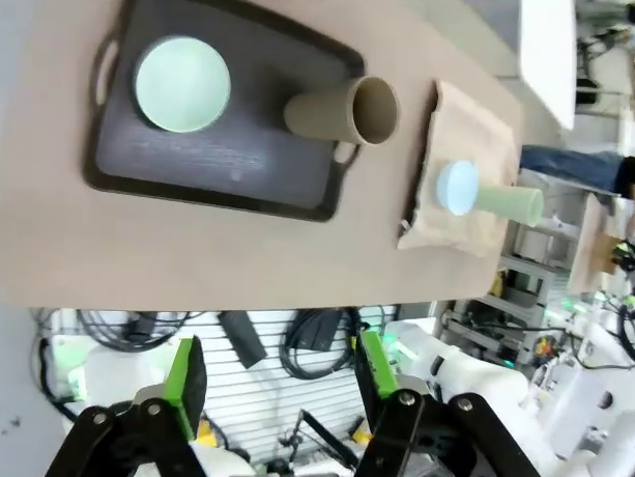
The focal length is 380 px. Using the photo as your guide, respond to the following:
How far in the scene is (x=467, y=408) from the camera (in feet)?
0.314

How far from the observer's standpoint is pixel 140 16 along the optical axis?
38.2 cm

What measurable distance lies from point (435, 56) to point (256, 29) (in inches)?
16.41

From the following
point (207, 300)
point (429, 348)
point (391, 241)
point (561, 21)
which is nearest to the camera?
point (207, 300)

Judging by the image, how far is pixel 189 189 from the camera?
18.89 inches

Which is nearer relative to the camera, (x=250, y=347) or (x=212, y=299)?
(x=212, y=299)

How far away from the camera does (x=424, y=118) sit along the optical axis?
724 millimetres

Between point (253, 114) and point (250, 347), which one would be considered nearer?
point (253, 114)

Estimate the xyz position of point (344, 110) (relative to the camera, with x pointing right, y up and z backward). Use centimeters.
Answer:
(3.1, 14.4, -40.7)

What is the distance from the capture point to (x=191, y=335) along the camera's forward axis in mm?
681

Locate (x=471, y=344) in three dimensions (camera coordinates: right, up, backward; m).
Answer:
(1.280, -0.871, -2.851)

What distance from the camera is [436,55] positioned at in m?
0.710

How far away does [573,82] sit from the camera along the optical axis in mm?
1285

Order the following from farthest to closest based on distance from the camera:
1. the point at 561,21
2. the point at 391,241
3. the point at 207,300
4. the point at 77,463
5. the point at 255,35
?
1. the point at 561,21
2. the point at 391,241
3. the point at 207,300
4. the point at 255,35
5. the point at 77,463

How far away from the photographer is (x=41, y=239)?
0.381 metres

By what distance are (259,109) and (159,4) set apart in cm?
20.9

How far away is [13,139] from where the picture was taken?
0.333m

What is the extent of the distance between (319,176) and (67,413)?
0.615 metres

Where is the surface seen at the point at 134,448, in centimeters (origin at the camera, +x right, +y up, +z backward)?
(-5.0, -5.8, -8.4)

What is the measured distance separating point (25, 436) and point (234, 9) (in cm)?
169.8

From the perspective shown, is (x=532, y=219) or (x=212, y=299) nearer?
(x=212, y=299)

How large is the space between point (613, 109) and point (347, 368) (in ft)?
13.962

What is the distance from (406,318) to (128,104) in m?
0.925
